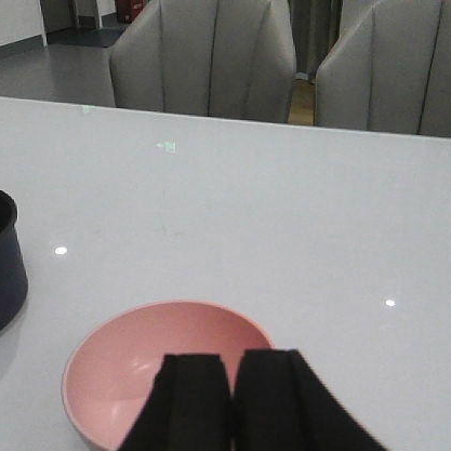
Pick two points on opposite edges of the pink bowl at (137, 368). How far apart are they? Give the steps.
Actual size ≈ 13.6 cm
Edge pixels: (64, 410), (243, 315)
Size in pixels = sqrt((243 - 64)^2 + (410 - 315)^2) = 203 px
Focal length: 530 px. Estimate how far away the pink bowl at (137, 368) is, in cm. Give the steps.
Depth = focal length * actual size / size in pixels = 530 * 13.6 / 203 = 35.5 cm
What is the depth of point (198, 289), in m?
0.500
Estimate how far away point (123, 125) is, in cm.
88.9
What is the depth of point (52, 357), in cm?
42.6
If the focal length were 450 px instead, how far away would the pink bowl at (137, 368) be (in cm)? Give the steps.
Depth = focal length * actual size / size in pixels = 450 * 13.6 / 203 = 30.1 cm
